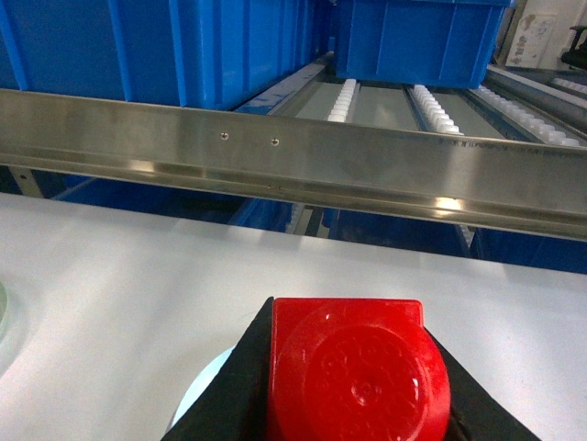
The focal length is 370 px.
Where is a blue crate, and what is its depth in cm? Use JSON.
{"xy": [445, 25], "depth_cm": 74.0}
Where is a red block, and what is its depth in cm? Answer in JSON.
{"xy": [359, 374], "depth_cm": 6.2}
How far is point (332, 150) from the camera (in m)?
0.39
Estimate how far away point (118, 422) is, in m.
0.32
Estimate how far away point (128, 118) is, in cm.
40.6
